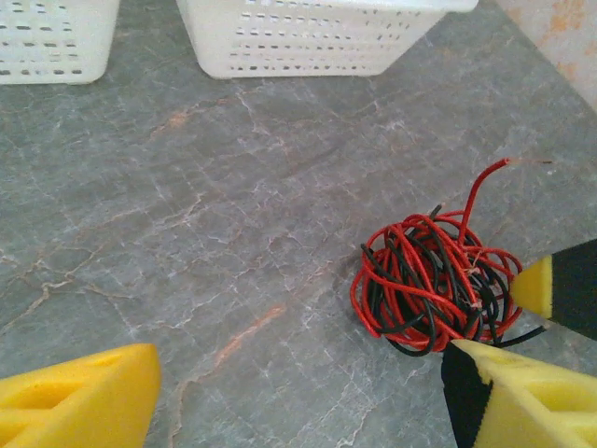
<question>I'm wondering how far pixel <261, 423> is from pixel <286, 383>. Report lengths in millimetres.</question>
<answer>From pixel <286, 383> to pixel <261, 423> it is 25 mm.</answer>
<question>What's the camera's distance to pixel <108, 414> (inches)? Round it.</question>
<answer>The estimated depth of pixel <108, 414> from the camera is 3 in.</answer>
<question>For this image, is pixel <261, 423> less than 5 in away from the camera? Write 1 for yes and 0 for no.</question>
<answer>0</answer>
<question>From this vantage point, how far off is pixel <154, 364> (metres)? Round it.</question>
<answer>Measured from the camera, pixel <154, 364> is 0.09 m away.</answer>
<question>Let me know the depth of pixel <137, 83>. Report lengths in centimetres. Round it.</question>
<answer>In camera coordinates, pixel <137, 83> has a depth of 29 cm.</answer>
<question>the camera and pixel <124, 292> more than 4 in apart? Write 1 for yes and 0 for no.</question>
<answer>1</answer>
